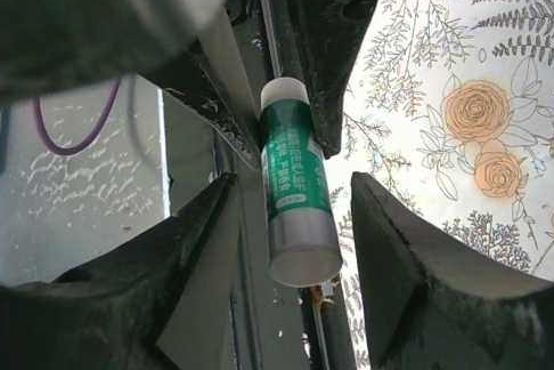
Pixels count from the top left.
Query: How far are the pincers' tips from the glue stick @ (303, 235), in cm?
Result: Around 2.5 cm, I'd say.
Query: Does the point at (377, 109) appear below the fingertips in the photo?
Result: No.
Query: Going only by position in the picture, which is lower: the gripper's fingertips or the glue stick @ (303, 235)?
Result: The glue stick @ (303, 235) is lower in the picture.
